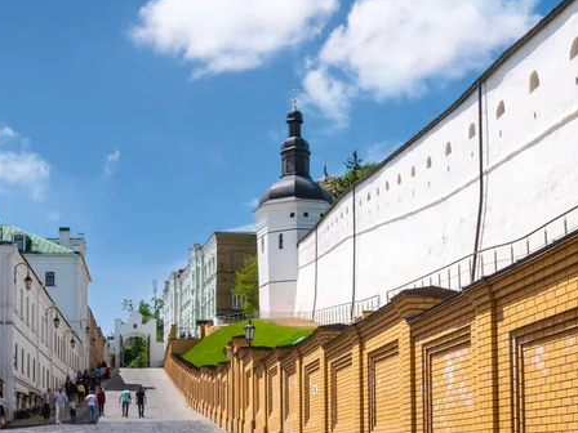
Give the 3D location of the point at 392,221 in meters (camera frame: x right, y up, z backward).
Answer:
(4.55, -0.20, -49.78)

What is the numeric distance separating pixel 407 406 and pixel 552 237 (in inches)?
685

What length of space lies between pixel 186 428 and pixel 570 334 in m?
24.6

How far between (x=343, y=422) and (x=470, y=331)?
6050 mm

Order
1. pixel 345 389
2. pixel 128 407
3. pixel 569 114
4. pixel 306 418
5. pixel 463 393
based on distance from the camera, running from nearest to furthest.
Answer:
pixel 463 393, pixel 345 389, pixel 306 418, pixel 569 114, pixel 128 407

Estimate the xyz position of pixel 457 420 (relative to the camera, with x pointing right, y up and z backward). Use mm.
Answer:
(1583, -1922, -10706)

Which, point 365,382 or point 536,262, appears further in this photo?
point 365,382

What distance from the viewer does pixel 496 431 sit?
9.57 meters

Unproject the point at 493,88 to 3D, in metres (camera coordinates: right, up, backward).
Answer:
(6.33, 3.97, -35.13)

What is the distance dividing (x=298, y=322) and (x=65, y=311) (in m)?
15.7

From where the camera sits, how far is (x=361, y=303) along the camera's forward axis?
55325 mm

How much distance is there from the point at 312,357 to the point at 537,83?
16.2 m

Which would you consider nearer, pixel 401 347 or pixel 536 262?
pixel 536 262

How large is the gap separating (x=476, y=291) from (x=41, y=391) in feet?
140

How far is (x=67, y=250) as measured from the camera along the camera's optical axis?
67933mm

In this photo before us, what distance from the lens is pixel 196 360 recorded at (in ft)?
218

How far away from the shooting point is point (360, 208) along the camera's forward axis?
56.8 meters

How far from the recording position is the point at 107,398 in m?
54.3

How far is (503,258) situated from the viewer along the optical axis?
111ft

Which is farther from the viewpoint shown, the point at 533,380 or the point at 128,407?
the point at 128,407

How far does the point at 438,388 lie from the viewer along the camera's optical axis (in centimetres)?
1146

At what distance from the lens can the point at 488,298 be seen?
9.61m

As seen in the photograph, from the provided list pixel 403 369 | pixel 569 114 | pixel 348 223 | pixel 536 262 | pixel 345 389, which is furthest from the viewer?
pixel 348 223
